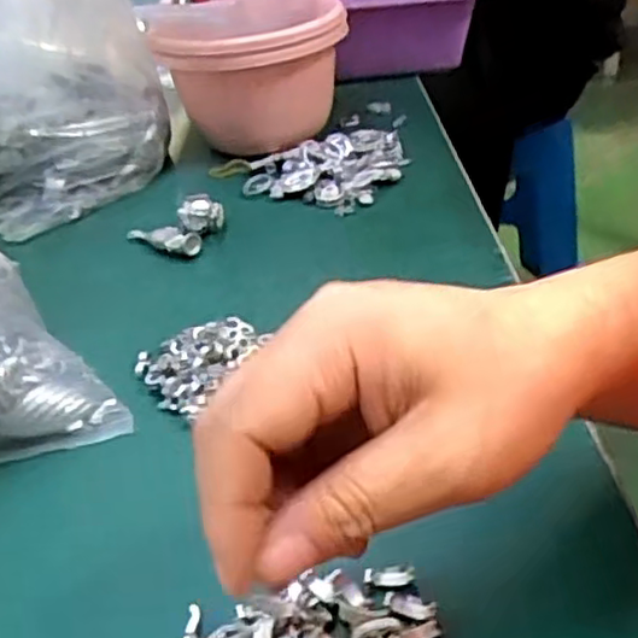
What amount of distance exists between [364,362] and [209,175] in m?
0.44

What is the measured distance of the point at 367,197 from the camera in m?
0.53

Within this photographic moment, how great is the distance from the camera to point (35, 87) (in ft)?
1.94

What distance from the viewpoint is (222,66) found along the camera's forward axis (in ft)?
1.82

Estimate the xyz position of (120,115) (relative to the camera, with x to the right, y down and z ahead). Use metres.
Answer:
(-0.144, -0.148, 0.573)

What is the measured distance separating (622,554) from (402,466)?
0.419 ft

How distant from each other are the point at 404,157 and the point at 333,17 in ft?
0.37

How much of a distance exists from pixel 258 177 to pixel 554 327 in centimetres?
39.4

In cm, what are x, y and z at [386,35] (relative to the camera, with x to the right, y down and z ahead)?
(6.0, -25.3, 69.3)

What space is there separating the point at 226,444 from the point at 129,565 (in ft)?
0.46

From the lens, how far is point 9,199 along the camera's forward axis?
0.56 metres

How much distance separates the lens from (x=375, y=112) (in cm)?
66.4

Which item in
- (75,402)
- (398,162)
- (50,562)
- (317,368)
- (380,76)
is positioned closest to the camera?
(317,368)

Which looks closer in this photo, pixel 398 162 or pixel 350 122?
pixel 398 162

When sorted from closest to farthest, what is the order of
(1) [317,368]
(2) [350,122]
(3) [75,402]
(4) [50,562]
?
(1) [317,368], (4) [50,562], (3) [75,402], (2) [350,122]

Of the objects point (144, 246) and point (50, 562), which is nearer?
point (50, 562)

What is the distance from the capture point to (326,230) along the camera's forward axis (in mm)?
511

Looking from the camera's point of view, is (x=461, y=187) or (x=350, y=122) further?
(x=350, y=122)

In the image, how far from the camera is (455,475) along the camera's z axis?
0.20 m

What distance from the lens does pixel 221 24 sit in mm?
550

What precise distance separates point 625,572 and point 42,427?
25.3 centimetres

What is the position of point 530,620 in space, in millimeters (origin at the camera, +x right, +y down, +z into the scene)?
(70, 100, 264)

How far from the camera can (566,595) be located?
0.887 feet
